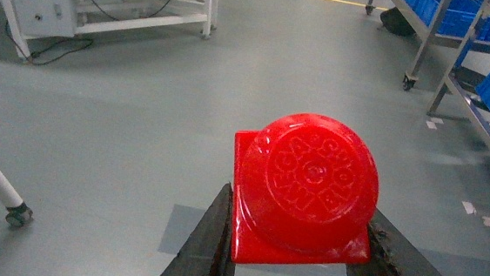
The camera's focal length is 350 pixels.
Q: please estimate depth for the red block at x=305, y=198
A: 7.0 cm.
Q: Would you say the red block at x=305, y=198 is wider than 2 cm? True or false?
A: True.
